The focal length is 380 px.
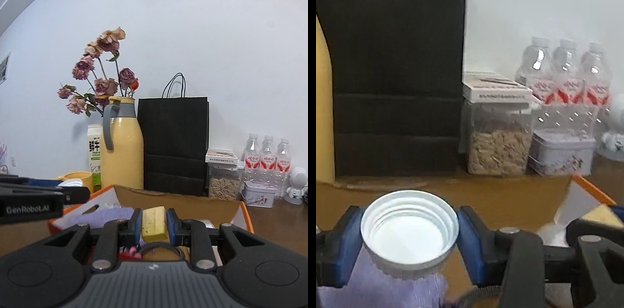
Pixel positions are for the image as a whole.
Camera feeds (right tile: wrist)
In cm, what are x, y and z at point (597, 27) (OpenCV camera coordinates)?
(26.9, -24.9, 70.6)

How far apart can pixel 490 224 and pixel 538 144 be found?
0.771 feet

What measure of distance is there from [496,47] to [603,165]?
30.6 cm

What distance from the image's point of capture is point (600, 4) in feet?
2.267

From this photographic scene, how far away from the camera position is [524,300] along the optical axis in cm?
7.3

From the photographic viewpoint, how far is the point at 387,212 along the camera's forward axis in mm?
134

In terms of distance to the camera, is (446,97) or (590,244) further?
(446,97)

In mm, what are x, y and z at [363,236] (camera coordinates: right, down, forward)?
(-37, 30, 126)

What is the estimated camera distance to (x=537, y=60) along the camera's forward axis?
2.206 ft

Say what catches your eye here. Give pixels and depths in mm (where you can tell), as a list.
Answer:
- purple cloth (383, 295): 279 mm
- yellow block (602, 215)
- black paper bag (396, 69): 537 mm
- seed jar (496, 134): 588 mm
- white screw cap (409, 235): 131 mm
- tin (562, 152): 618 mm

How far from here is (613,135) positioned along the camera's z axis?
74.4cm

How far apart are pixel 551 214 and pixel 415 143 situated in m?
0.235

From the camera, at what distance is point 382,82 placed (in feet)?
1.768

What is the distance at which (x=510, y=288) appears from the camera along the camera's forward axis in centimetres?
7.8

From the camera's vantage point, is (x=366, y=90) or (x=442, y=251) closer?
(x=442, y=251)

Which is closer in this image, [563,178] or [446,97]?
[563,178]

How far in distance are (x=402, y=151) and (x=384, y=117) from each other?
0.060 metres

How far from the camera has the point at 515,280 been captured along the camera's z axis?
0.270 feet
